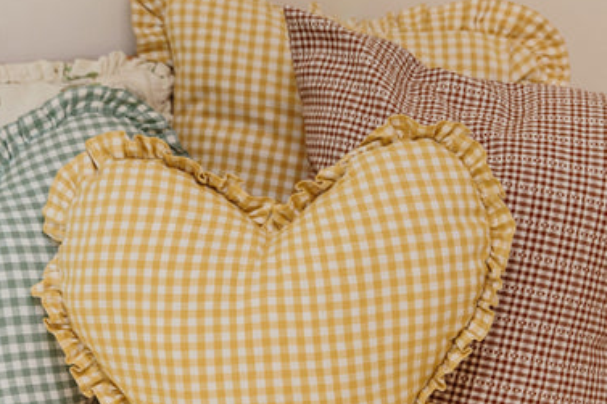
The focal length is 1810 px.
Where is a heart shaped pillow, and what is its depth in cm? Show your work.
Location: (274, 311)
Edges: (61, 343), (499, 279)
Size in the image = √((499 − 61)² + (343 − 279)²) = 443 px
True size ≈ 40.0 cm
Depth = focal length × true size ÷ size in the image = 1810 × 40.0 ÷ 443 = 163.4 cm
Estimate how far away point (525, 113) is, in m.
1.767
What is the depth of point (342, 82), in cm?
178.9
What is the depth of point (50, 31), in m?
2.048
